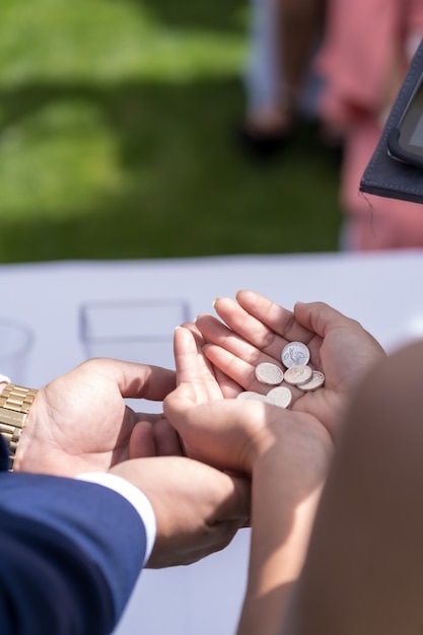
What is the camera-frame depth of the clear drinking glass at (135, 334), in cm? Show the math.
Edges: (79, 319), (190, 319)
Real span parallel to the image plane ≈ 9.9 cm
Apparent span = 190 - 79 = 111 px
Focal length ≈ 1580 px
Distance from the camera = focal length × real span / apparent span = 1580 × 9.9 / 111 = 140.9 cm
